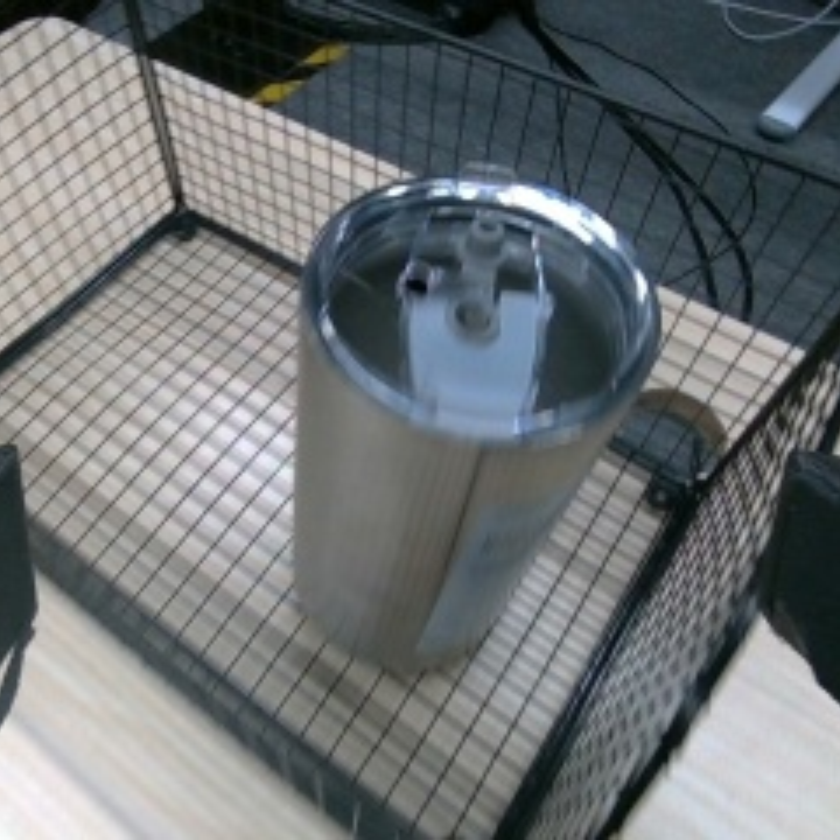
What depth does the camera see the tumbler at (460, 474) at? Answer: 17.9 cm from the camera.
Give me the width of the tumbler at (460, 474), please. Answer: 8.5 cm
